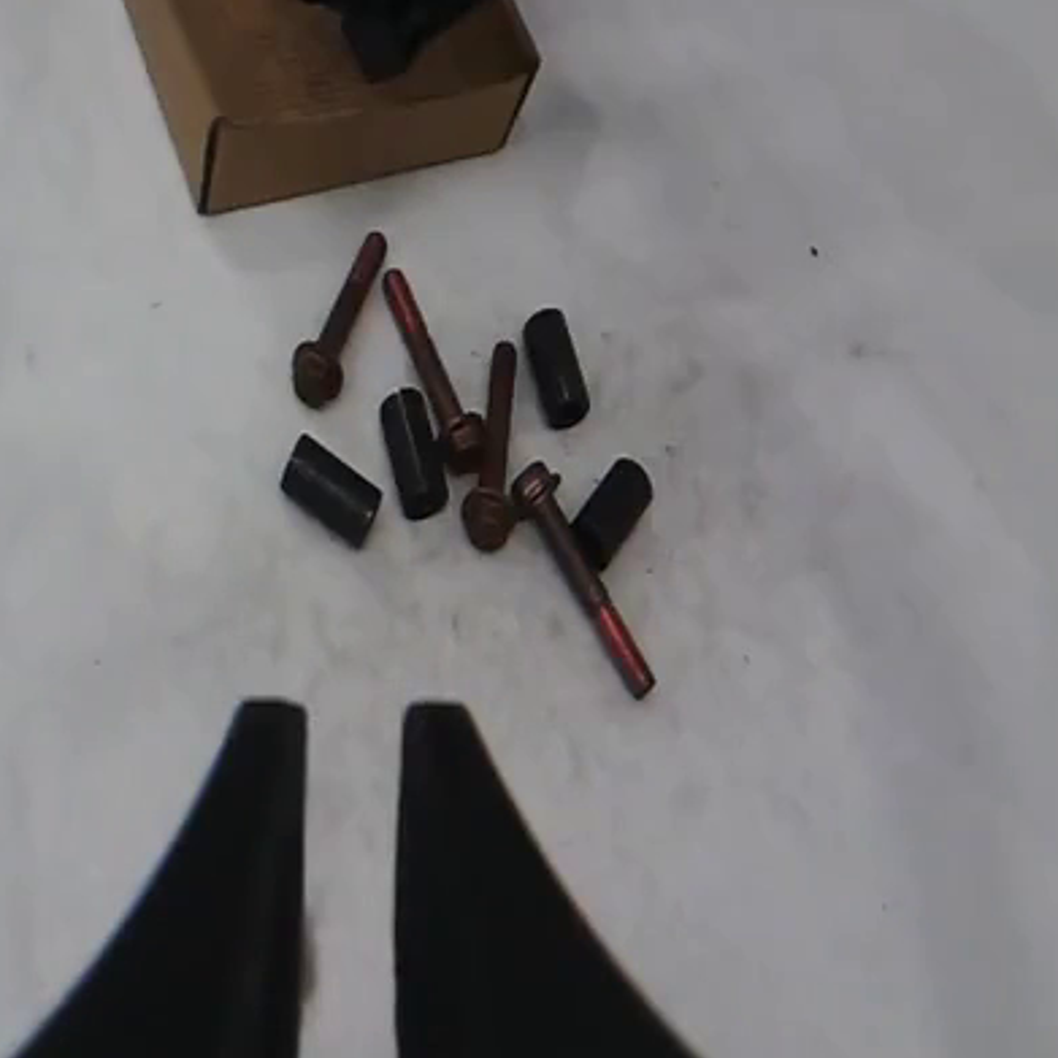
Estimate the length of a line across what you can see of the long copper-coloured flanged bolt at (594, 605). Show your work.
Real size ≈ 7.5 cm
Endpoints: (527, 470), (642, 700)
Size in pixels = √((642 - 527)² + (700 - 470)²) = 257 px
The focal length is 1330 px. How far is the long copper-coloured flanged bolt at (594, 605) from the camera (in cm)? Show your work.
Distance = focal length × real size / size in pixels = 1330 × 7.5 / 257 = 38.8 cm
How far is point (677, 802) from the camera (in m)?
0.378
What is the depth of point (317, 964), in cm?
33.4
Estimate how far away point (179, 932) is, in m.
0.084
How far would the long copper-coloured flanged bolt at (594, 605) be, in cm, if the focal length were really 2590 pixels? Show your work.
Distance = focal length × real size / size in pixels = 2590 × 7.5 / 257 = 75.6 cm
